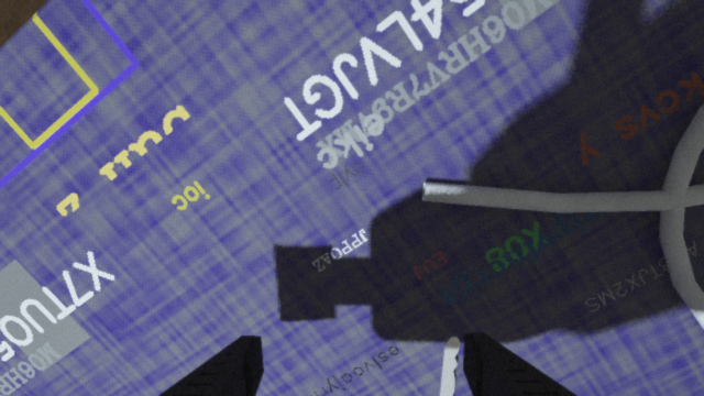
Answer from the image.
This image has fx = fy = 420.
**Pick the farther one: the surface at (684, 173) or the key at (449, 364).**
the key at (449, 364)

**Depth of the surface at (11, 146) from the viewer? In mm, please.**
154 millimeters

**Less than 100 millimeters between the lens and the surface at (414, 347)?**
no

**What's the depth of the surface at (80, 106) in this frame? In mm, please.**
149 millimeters

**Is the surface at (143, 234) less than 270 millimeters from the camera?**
yes

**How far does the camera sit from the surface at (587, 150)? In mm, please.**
143 millimeters

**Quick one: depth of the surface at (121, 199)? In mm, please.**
158 millimeters

